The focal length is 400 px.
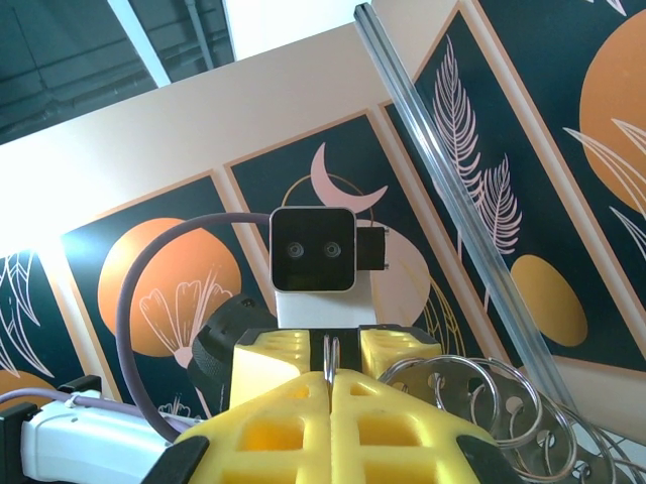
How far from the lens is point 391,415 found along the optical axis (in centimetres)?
7.0

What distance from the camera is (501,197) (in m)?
0.71

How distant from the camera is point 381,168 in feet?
2.73

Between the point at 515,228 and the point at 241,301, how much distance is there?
594 millimetres

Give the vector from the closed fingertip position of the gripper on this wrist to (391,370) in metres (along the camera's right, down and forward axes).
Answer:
(0.017, 0.001, 0.019)

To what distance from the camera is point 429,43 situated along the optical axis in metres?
0.72

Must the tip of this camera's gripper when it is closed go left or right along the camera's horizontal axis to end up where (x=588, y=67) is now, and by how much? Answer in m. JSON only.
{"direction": "right", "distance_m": 0.309}

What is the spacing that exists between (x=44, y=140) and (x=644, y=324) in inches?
41.02

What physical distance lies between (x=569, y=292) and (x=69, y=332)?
87.6 centimetres

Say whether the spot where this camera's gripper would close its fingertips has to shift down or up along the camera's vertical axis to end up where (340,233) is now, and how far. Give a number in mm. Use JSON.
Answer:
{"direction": "up", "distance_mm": 41}

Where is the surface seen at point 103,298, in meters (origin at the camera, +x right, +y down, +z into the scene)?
(-0.407, 0.098, 0.735)

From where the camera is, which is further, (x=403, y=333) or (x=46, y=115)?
(x=46, y=115)

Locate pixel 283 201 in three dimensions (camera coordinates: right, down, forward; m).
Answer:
(-0.079, -0.090, 0.800)

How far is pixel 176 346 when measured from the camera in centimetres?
74.0

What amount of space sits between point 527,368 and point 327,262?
2.489 feet

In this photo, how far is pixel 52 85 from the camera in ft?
8.33

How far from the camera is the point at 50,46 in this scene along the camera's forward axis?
2.38 m

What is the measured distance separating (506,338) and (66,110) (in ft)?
9.71

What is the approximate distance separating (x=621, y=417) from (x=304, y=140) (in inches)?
29.55

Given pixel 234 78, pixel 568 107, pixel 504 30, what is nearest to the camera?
pixel 568 107

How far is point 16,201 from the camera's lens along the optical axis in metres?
0.74

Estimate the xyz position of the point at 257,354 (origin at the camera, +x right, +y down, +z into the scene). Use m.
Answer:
(-0.020, 0.033, 0.121)

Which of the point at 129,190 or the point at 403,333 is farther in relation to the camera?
the point at 129,190

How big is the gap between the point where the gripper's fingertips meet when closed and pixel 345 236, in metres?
0.11

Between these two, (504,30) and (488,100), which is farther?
(488,100)

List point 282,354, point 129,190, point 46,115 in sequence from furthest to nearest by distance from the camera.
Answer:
1. point 46,115
2. point 129,190
3. point 282,354

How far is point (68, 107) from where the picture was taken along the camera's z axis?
261.8 centimetres
